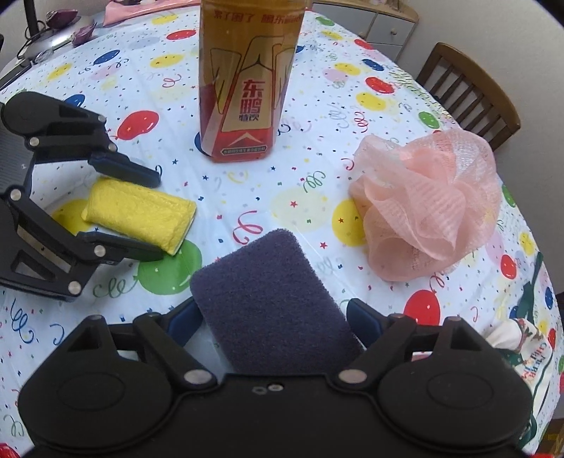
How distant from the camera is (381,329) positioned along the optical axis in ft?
0.33

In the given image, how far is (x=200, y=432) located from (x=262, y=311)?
9.0 centimetres

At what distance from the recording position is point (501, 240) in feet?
0.80

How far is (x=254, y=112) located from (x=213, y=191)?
0.07 m

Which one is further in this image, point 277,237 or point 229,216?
point 229,216

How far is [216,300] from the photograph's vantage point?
0.13m

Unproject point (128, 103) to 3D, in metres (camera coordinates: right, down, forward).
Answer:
(-0.157, -0.145, 0.219)

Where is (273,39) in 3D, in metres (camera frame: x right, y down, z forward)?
(-0.002, -0.111, 0.114)

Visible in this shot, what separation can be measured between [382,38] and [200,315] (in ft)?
3.30

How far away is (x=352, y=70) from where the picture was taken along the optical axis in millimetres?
315

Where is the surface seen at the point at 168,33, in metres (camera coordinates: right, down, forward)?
(-0.173, -0.330, 0.294)

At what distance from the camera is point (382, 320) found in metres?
0.11

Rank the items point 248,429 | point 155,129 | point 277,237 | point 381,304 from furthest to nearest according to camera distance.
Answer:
point 155,129 > point 381,304 > point 277,237 > point 248,429

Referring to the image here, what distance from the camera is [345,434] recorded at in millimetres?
41

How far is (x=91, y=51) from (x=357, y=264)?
1.609 ft

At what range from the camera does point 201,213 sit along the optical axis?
0.609 feet

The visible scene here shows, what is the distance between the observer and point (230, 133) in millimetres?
177

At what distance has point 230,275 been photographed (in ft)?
0.45

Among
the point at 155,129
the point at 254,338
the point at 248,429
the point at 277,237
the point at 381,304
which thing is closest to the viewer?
the point at 248,429

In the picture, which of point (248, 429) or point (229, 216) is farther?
point (229, 216)

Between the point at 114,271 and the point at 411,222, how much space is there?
192 millimetres

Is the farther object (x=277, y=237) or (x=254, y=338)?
(x=277, y=237)

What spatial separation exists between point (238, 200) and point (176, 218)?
0.05 m
